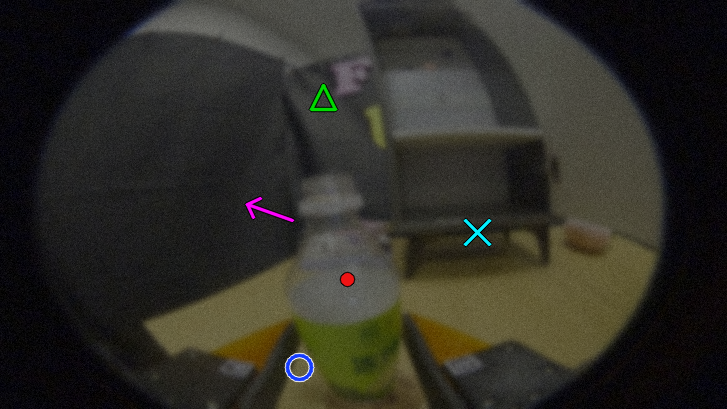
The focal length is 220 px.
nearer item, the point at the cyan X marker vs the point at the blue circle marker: the point at the blue circle marker
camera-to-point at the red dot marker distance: 98 millimetres
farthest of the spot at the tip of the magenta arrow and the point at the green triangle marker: the point at the green triangle marker
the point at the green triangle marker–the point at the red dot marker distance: 1418 millimetres
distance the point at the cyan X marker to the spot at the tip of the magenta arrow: 1046 millimetres
